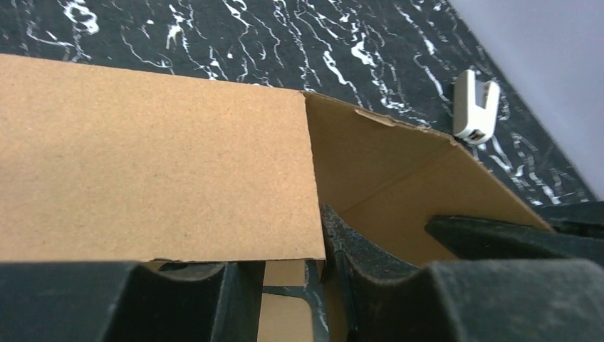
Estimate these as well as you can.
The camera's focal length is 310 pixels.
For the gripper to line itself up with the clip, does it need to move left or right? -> Right.
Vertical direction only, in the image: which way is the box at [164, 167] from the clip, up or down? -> Down.
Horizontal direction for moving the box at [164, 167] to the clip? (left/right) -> Right.
